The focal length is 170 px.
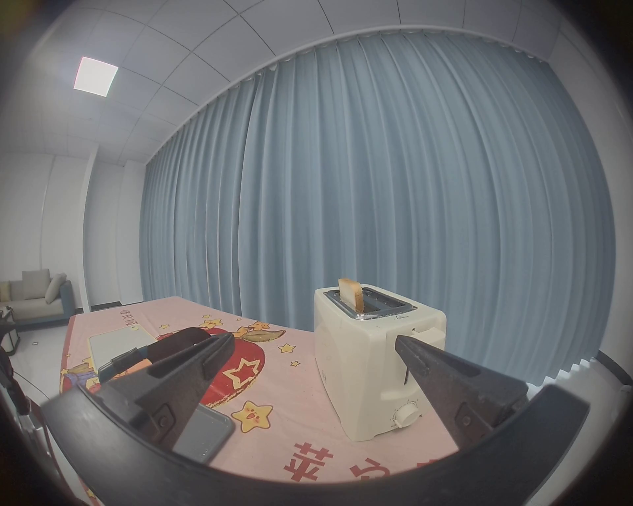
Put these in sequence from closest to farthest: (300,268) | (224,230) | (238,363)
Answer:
(238,363), (300,268), (224,230)

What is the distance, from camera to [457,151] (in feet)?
2.161

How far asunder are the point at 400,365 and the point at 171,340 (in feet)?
1.380

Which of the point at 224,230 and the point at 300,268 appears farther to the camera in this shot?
the point at 224,230

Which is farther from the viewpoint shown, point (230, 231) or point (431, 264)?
point (230, 231)

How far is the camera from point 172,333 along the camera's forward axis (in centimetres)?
39.7

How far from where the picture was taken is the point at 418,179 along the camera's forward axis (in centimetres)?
78.1

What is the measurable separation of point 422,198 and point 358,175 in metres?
0.367

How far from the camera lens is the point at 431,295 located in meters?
0.760

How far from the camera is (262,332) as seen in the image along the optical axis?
1.536 feet

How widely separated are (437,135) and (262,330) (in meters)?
1.225

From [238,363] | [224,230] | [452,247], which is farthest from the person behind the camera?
[224,230]

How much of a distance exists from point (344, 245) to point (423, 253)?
0.426 meters

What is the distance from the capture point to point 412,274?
0.818 meters

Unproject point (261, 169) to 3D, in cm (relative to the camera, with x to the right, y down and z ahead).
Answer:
(-39.8, -60.9, 114.1)

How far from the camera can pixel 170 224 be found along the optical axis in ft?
5.514

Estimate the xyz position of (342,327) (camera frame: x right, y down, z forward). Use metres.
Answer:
(0.031, 0.089, 0.193)

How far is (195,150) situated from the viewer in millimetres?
1503

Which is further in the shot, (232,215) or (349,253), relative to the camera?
(232,215)

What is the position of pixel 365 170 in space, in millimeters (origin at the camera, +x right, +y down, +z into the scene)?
(275, -464, 887)

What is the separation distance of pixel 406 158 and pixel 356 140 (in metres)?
0.306

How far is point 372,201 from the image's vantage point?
890mm

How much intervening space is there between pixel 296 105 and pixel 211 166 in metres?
0.929
